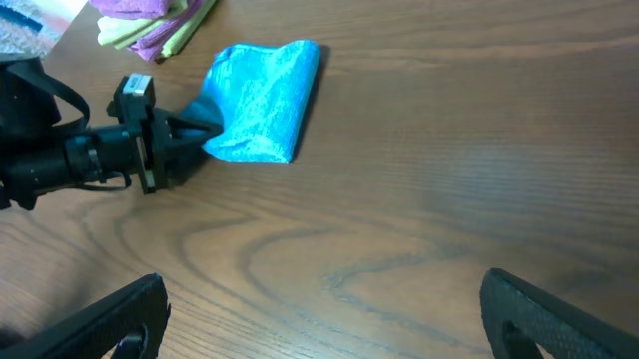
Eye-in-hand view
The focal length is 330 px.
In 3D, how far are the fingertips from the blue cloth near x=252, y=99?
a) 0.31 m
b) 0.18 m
a

